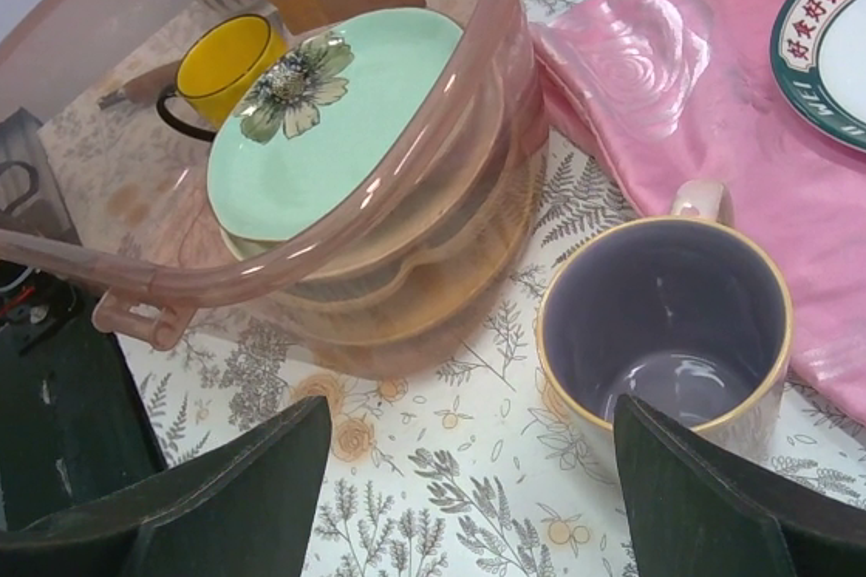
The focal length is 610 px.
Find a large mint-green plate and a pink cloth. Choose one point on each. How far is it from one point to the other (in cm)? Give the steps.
Large mint-green plate: pixel (274, 186), depth ≈ 39.4 cm
Pink cloth: pixel (662, 87), depth ≈ 39.7 cm
Offset in the image plane ≈ 26.2 cm
Depth offset = 39.7 - 39.4 = 0.3 cm
Distance = √(offset in the image plane² + depth offset²) = √(26.2² + 0.3²) = 26.2 cm
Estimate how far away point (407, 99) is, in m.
0.391
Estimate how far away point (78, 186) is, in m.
0.632
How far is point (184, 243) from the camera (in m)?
0.518
